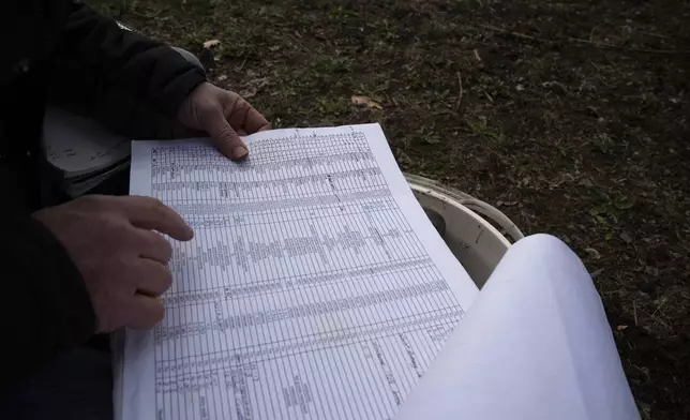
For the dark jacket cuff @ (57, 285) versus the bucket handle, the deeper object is the bucket handle.
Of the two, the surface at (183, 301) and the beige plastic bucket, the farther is the beige plastic bucket.
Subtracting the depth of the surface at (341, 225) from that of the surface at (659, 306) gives 47.9cm.
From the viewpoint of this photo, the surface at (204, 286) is 87.3cm away.
